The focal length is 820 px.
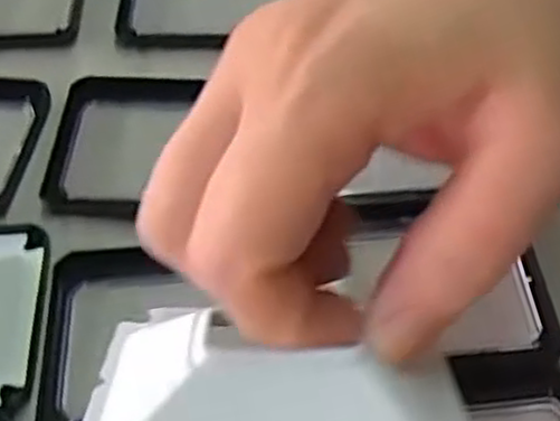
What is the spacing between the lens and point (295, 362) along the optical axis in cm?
16.4

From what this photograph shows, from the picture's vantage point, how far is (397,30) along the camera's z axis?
15.4 centimetres

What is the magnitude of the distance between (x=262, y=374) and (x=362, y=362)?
2.0cm

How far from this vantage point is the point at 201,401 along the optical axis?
6.30 inches

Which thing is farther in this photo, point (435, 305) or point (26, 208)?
point (26, 208)

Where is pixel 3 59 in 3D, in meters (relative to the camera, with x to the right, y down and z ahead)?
(-0.118, -0.065, 0.357)

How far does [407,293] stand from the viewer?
16.3 cm

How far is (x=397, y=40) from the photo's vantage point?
154 millimetres

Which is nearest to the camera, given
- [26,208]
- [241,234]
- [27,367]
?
[241,234]

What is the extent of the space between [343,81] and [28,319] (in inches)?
6.20

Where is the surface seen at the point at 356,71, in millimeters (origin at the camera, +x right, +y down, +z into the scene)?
(14, -26, 152)

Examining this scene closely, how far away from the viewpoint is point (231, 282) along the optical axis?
0.155 m

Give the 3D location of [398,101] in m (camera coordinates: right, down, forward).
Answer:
(0.022, -0.021, 0.154)

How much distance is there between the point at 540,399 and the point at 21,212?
0.605 feet

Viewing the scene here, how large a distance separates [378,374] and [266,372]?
0.073 feet

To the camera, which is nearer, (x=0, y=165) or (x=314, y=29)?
(x=314, y=29)

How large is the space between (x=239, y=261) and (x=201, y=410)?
0.031m

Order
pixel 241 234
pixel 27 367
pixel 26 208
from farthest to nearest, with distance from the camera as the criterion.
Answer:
pixel 26 208
pixel 27 367
pixel 241 234

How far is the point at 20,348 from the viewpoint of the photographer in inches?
10.15

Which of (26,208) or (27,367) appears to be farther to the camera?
(26,208)

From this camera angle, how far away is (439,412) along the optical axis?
0.163 metres

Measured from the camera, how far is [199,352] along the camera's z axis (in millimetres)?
166

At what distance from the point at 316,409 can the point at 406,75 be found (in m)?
0.066
